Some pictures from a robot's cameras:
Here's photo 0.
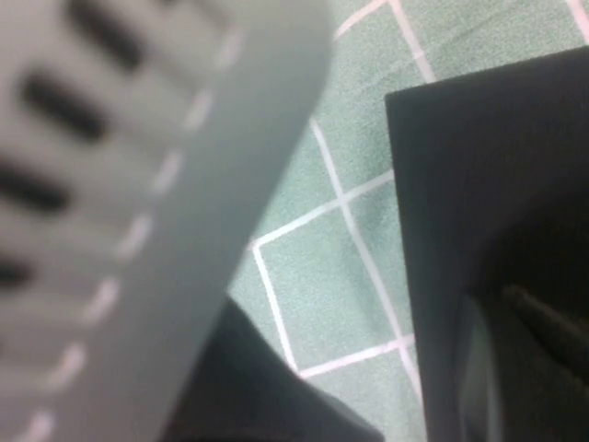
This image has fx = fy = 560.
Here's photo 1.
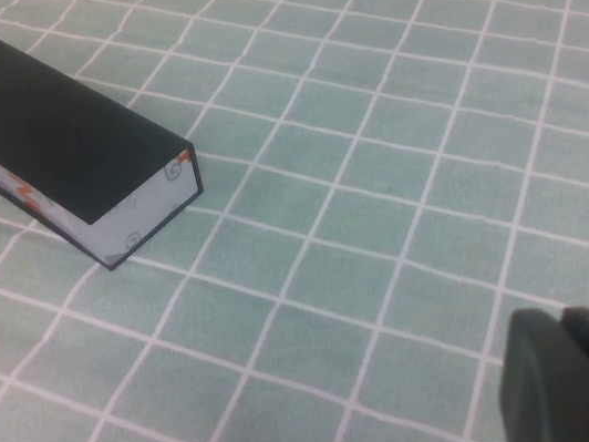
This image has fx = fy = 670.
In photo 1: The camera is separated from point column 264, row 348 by 30.9 centimeters.
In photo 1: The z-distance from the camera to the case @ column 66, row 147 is 34.9 centimeters.
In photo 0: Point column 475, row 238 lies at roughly 12.4 centimeters from the camera.
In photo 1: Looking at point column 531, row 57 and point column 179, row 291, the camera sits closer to point column 179, row 291.
